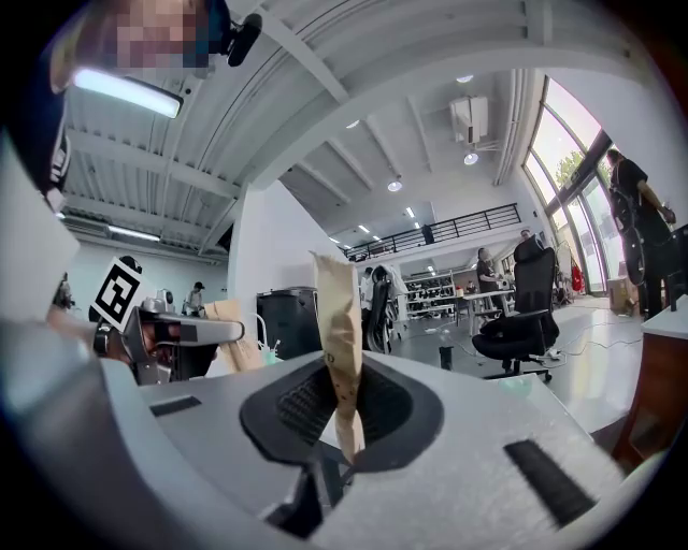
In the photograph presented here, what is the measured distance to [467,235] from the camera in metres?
4.34

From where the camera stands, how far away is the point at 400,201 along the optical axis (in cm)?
594.1

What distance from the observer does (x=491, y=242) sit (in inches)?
153.40

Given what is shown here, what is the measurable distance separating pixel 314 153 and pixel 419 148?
343.1cm

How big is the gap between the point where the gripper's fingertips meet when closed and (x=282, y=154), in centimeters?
182.1

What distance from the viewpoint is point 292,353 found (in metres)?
1.33

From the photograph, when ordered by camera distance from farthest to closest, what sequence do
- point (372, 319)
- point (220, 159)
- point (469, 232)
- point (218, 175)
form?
point (469, 232), point (218, 175), point (220, 159), point (372, 319)

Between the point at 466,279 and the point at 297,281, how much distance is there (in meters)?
5.77

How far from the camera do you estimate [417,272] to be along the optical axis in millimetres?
6093

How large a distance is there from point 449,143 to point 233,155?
574.1 centimetres

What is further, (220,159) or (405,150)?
(405,150)

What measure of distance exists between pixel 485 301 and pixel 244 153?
152.55 inches

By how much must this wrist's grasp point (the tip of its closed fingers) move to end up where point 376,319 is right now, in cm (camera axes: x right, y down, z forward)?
(26.5, 34.1, 117.8)

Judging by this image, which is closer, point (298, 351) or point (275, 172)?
point (298, 351)

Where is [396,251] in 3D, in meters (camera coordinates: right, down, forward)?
(1.904, -0.741, 5.889)

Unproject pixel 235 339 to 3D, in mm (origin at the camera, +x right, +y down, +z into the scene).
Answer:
(-138, 87, 173)

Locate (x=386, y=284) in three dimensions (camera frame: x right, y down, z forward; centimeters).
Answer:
(35.2, 10.7, 135.8)

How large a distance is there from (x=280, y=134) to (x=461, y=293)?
4501mm

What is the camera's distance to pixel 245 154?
4.742ft

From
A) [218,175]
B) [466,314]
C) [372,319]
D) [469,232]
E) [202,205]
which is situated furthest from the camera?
[469,232]

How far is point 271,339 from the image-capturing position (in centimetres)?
141.4

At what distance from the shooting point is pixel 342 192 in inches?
250.03

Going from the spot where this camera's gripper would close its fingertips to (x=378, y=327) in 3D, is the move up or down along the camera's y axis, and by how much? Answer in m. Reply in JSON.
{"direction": "down", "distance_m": 0.423}

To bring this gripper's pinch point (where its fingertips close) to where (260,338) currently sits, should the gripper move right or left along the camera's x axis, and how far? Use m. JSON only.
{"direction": "left", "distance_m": 0.857}

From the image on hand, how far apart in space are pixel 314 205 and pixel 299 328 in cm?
637.2

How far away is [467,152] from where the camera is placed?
3772 mm

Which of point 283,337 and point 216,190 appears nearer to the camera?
point 283,337
